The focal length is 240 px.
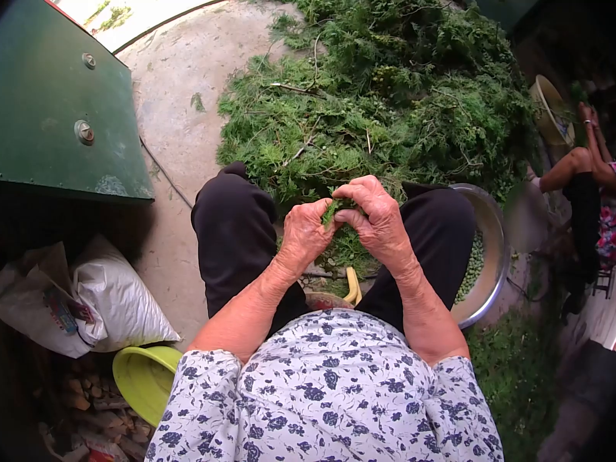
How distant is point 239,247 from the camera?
1.026 feet

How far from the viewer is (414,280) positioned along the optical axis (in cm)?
28.3

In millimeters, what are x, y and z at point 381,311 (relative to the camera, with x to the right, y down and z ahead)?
(126, 138, 375)

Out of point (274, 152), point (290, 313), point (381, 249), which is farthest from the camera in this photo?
point (274, 152)

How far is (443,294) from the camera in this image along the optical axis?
0.309 meters

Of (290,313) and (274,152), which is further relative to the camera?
(274,152)

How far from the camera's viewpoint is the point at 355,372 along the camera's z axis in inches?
8.91

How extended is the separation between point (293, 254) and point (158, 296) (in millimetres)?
771

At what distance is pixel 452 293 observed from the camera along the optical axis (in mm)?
327

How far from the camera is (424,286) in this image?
290 millimetres

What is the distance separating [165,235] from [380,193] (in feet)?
2.590

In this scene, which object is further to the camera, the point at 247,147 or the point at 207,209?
the point at 247,147

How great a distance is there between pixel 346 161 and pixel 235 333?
0.526m

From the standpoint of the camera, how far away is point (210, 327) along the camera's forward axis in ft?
0.935

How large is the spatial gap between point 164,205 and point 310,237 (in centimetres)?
71.4

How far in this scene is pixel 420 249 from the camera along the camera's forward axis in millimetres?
339

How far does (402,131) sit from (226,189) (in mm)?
651

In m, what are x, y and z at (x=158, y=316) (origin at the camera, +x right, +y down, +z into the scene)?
(-0.551, 0.323, 0.708)

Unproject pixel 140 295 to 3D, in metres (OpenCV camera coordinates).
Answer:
(-0.588, 0.230, 0.659)

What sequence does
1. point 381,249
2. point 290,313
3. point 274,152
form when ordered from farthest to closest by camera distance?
1. point 274,152
2. point 290,313
3. point 381,249

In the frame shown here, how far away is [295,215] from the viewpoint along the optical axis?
0.318 metres

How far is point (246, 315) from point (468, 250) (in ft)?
1.156
